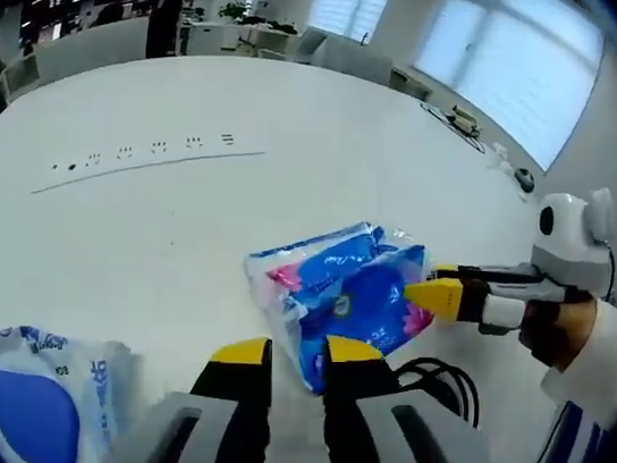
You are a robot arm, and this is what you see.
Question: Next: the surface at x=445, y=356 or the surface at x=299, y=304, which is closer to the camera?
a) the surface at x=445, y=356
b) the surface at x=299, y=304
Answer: b)

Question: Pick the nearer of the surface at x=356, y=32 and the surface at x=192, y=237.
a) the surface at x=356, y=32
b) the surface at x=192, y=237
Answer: b)

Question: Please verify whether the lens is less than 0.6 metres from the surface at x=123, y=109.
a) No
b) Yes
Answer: b)

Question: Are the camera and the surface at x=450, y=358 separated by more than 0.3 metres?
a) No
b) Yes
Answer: a)

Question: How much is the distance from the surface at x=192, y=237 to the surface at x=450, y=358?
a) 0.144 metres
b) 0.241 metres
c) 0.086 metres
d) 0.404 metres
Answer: b)

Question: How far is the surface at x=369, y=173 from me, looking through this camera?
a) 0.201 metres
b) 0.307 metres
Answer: b)

